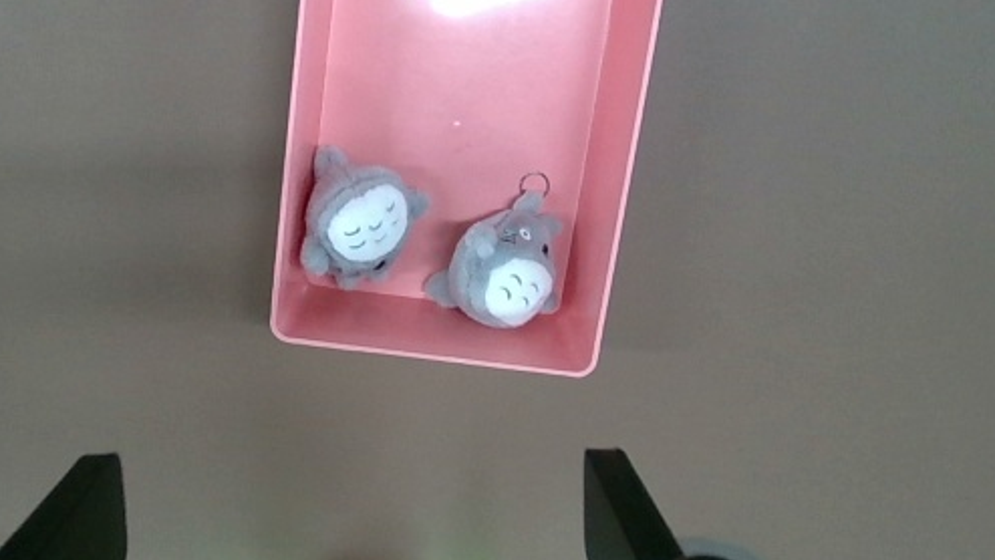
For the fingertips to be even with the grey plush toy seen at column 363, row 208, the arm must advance 17 inches.
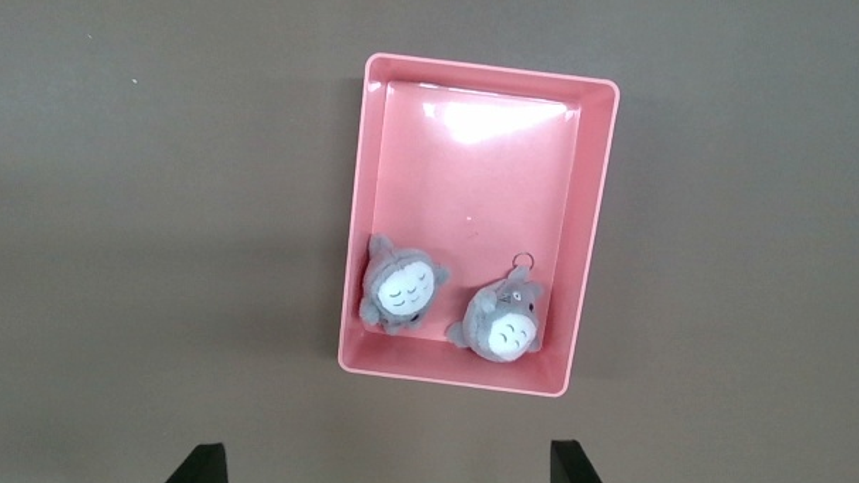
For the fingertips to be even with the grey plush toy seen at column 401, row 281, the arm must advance 17 inches.
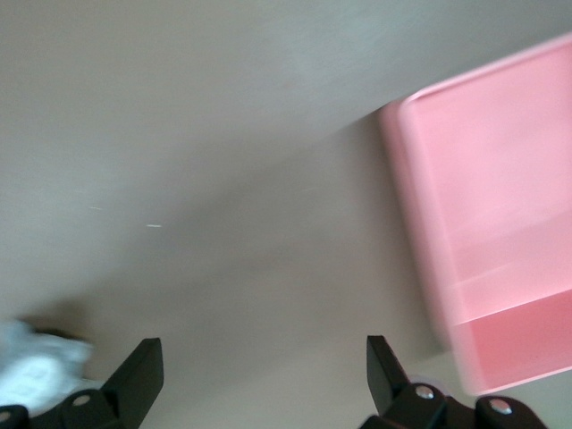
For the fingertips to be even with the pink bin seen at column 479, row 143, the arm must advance 9 inches.
